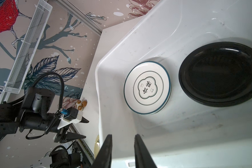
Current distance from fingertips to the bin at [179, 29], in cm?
around 35.0 centimeters
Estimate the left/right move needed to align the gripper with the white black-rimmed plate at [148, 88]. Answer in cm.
9.2 centimeters right
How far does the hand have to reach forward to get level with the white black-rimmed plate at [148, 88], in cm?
around 23.6 centimeters
